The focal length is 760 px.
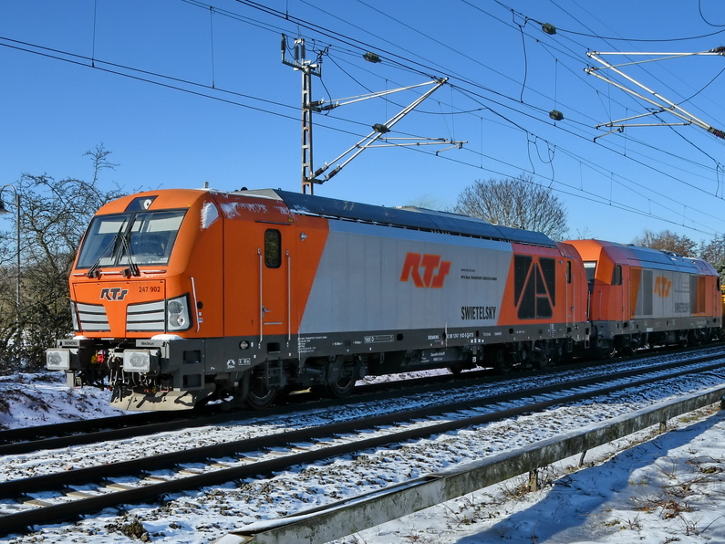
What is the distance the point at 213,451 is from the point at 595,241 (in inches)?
669

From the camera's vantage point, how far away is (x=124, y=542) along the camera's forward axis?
19.7 ft

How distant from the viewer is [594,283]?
880 inches

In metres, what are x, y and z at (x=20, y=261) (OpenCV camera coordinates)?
(-7.36, -0.23, 16.90)

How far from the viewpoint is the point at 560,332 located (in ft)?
65.4

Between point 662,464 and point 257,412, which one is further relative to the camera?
point 257,412

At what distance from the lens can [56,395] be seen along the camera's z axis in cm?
1388

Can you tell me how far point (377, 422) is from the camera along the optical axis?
11137 millimetres

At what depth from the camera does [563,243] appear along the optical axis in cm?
2139

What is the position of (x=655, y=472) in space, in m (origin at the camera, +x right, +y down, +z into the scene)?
(3.17, 2.17, 8.05)

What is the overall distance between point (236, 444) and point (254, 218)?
12.7ft

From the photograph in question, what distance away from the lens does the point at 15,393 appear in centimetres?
1325

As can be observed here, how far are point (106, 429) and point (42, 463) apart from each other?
2.71 metres

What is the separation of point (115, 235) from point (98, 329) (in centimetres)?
144

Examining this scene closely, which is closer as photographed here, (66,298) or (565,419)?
(565,419)

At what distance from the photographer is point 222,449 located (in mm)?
9033

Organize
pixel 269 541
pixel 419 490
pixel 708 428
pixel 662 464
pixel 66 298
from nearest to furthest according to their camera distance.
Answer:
1. pixel 269 541
2. pixel 419 490
3. pixel 662 464
4. pixel 708 428
5. pixel 66 298

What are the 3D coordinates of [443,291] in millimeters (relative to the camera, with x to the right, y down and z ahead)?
(1709, 411, 15799)

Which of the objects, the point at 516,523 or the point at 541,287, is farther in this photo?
the point at 541,287

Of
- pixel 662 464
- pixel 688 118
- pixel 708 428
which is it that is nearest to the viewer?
pixel 662 464

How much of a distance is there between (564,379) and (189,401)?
9.67 metres

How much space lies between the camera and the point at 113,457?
9.07 m

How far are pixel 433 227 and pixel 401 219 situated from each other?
1.10 meters
